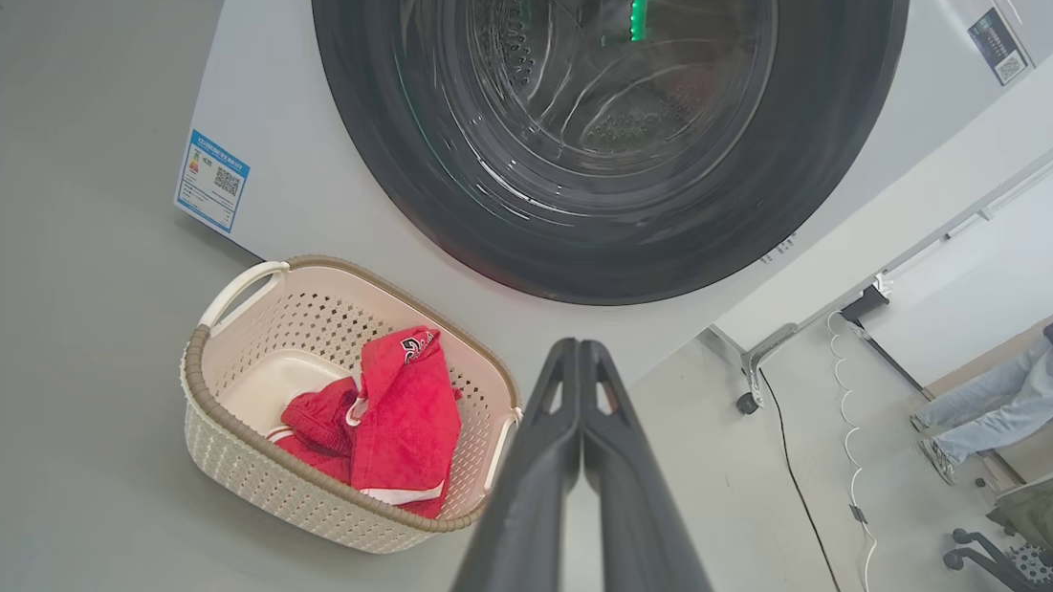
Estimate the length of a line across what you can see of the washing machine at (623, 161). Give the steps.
Real size ≈ 74.1 cm
Opposite edges: (182, 161), (916, 161)
Size in the image = 916 - 182 = 734 px
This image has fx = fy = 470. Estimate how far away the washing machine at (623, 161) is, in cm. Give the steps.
Distance = focal length * real size / size in the image = 470 * 74.1 / 734 = 47.4 cm
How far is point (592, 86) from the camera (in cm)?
42.6
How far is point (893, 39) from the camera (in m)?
0.339
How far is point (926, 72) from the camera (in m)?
0.378
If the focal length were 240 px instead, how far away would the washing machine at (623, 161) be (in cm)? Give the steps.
Distance = focal length * real size / size in the image = 240 * 74.1 / 734 = 24.2 cm
